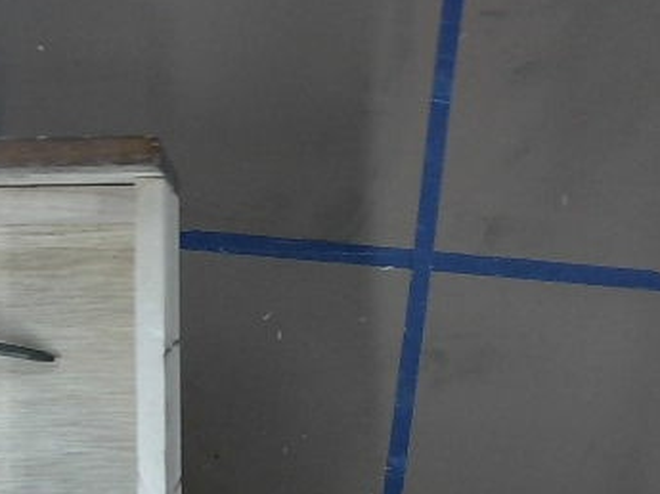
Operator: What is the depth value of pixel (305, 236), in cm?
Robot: Approximately 44 centimeters.
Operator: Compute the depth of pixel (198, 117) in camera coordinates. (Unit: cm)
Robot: 43 centimeters.
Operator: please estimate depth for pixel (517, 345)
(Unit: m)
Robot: It's roughly 0.45 meters from the lens.
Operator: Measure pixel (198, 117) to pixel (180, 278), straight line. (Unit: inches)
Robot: The distance is about 3 inches.
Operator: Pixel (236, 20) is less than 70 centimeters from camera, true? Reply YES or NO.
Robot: YES
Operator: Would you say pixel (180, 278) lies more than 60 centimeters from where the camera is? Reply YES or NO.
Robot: NO
